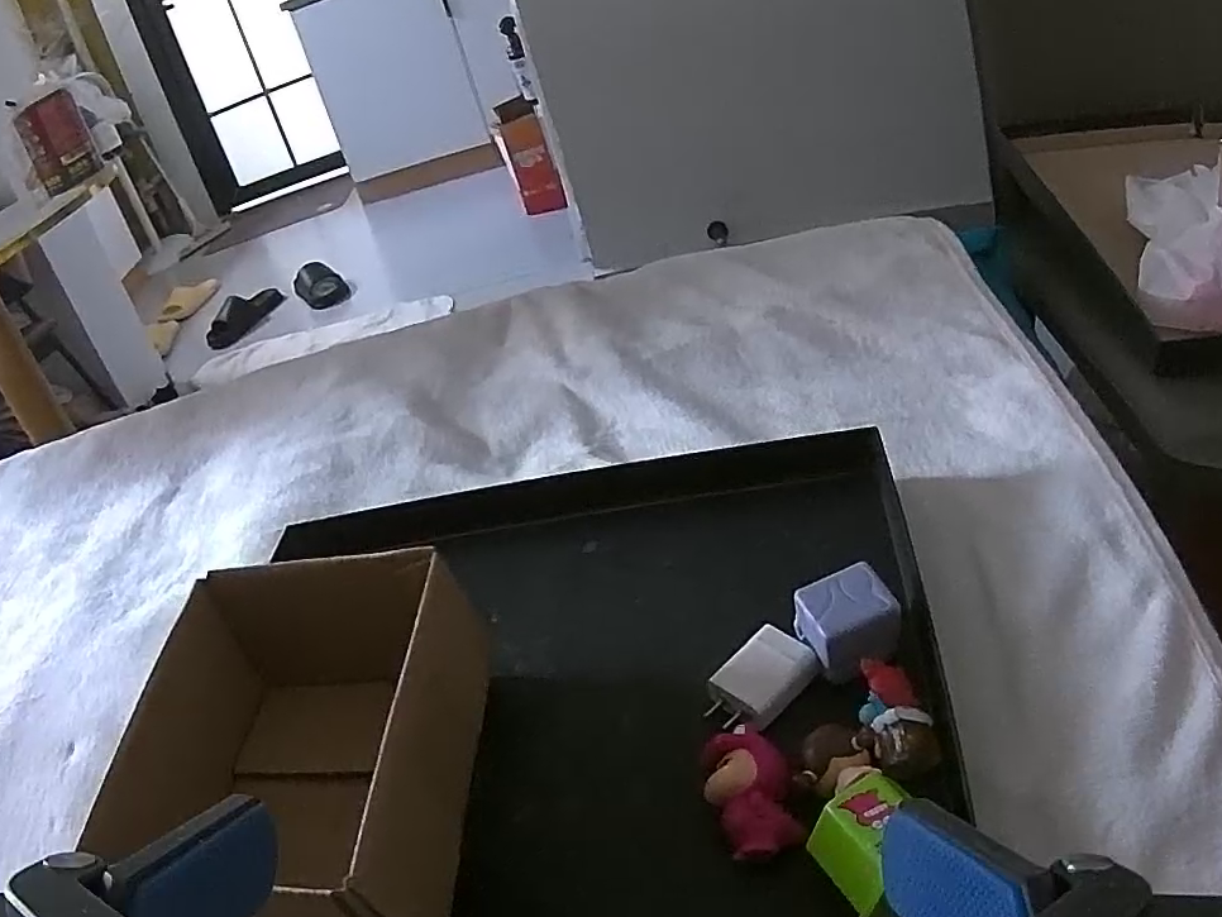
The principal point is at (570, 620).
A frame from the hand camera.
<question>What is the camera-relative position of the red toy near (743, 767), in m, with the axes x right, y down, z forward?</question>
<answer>(0.069, 0.081, 0.385)</answer>
